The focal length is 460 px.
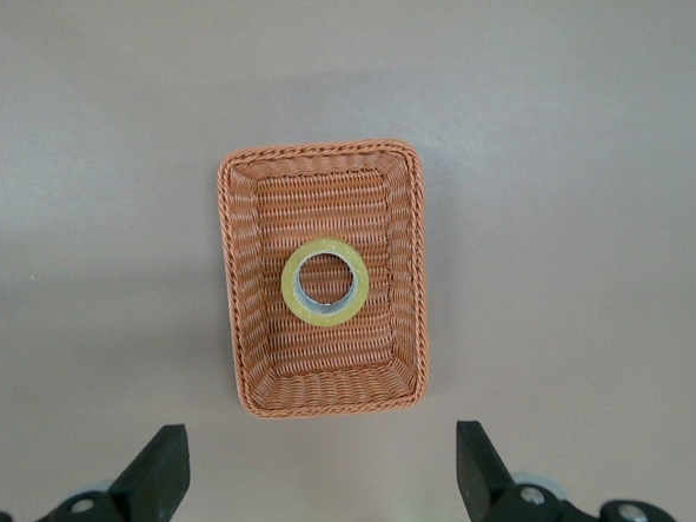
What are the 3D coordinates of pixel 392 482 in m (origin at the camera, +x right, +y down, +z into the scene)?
(0.067, 0.329, 0.671)

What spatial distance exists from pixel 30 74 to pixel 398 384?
2.052 ft

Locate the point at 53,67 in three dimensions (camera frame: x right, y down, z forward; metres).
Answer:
(-0.375, -0.246, 0.581)

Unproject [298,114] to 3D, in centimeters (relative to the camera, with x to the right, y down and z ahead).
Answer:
(-6.4, -19.0, 59.4)

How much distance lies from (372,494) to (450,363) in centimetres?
23.1

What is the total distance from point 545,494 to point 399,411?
0.578 meters

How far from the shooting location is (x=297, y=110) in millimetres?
593

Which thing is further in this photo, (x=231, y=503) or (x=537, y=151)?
(x=231, y=503)

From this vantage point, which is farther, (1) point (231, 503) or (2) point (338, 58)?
(1) point (231, 503)

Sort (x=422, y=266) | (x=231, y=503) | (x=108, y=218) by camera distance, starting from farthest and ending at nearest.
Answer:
(x=231, y=503) > (x=108, y=218) > (x=422, y=266)

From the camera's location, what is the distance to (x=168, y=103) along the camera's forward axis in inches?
23.20

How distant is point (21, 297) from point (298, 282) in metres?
0.382

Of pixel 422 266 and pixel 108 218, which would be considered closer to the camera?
pixel 422 266

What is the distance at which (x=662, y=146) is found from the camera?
1.981 ft

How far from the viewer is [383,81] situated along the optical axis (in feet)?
1.933

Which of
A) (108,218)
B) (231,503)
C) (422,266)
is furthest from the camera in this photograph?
(231,503)

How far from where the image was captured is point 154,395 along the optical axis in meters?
0.646

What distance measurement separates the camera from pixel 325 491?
672mm

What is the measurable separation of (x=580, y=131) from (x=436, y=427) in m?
0.456

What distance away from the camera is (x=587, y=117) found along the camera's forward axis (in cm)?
59.8

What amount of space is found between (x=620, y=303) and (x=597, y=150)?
21.7cm

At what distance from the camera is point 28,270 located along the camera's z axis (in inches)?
24.34

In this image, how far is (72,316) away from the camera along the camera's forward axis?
0.628m
